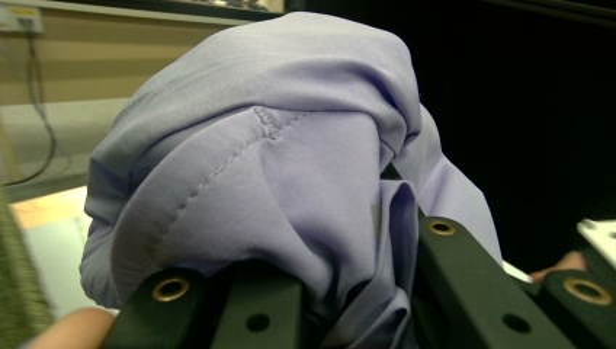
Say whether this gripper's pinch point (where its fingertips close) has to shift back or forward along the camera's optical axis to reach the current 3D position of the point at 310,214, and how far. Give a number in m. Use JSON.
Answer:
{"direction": "back", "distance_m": 0.049}

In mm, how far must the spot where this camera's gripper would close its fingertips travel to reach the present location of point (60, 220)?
367

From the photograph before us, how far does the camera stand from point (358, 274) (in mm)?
62

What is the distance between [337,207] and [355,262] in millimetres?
11

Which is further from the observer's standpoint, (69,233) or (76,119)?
(76,119)

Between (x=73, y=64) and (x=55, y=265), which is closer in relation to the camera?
(x=55, y=265)

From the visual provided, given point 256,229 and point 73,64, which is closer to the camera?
point 256,229

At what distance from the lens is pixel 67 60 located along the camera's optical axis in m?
1.156

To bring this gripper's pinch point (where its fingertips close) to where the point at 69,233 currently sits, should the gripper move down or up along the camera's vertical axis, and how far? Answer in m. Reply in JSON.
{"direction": "down", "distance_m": 0.060}

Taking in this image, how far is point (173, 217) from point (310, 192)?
0.027 metres

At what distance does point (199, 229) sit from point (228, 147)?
0.056 ft

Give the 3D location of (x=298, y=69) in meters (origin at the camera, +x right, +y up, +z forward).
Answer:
(-0.002, 0.024, 0.071)

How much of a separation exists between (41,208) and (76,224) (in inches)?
1.96

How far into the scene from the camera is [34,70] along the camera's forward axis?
1110 millimetres

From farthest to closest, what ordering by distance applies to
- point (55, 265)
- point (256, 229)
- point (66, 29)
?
1. point (66, 29)
2. point (55, 265)
3. point (256, 229)

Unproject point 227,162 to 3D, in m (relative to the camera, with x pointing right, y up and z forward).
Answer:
(-0.016, 0.003, 0.063)

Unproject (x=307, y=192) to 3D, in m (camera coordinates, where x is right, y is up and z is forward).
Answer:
(0.000, -0.004, 0.064)

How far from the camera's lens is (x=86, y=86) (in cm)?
125.0

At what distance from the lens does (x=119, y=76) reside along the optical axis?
131.1 centimetres

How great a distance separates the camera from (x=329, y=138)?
0.225ft

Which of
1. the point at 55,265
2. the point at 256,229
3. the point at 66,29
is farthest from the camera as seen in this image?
the point at 66,29

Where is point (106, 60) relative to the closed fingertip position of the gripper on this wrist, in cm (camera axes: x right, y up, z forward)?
(-80.8, 45.5, 112.9)

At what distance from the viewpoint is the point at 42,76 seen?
3.740ft

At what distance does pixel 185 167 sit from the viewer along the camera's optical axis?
2.43 inches

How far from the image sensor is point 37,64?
1105 millimetres

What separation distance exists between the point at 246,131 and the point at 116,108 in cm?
158.2
